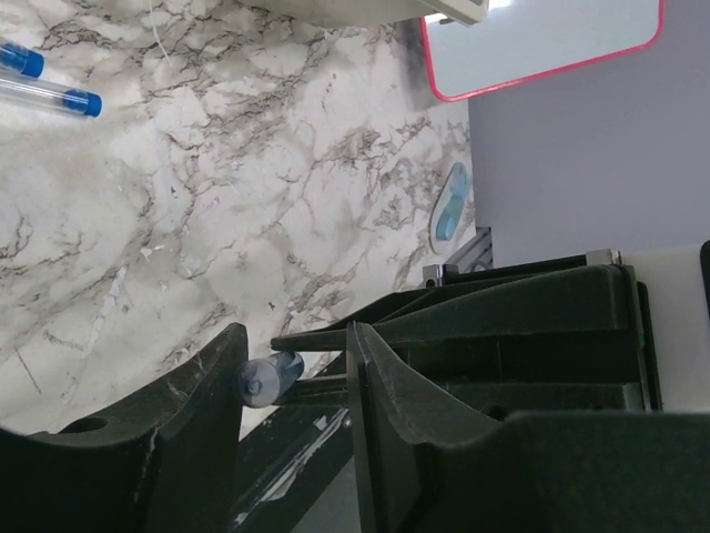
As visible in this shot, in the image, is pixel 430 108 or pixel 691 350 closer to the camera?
pixel 691 350

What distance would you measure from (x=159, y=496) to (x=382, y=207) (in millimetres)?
524

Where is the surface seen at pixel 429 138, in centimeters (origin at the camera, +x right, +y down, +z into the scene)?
(10.0, -17.4, 66.2)

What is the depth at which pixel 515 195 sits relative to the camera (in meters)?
0.819

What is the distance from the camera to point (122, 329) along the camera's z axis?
0.292 meters

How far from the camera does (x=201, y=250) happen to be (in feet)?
1.123

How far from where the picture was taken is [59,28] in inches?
9.80

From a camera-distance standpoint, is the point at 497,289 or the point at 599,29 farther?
the point at 599,29

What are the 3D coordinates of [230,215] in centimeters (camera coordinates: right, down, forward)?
(-9.7, -3.9, 36.4)

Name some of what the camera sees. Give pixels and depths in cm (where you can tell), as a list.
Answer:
- blue-capped tube (267, 381)
- table (14, 222): 23.6 cm

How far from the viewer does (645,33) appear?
60.4 cm

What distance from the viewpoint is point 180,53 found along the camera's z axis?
1.037 ft

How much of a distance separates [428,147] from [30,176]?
1.677ft

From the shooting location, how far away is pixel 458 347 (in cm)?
18.7

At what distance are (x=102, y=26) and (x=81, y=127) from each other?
0.062 meters

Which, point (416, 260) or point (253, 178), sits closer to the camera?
point (253, 178)

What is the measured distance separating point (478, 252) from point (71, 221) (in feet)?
2.260

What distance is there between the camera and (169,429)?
0.069 metres
